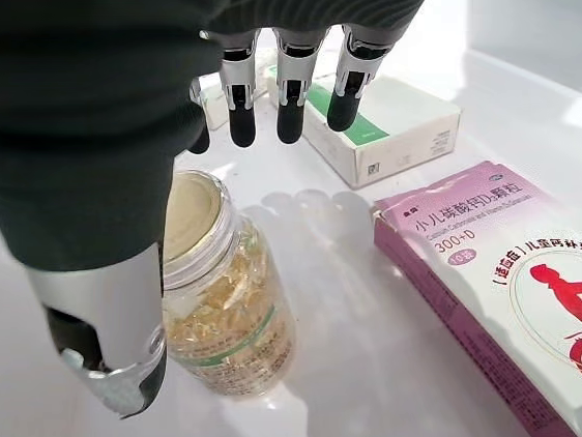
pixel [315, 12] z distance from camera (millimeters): 83
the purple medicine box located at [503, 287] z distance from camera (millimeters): 137
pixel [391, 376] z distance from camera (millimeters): 139
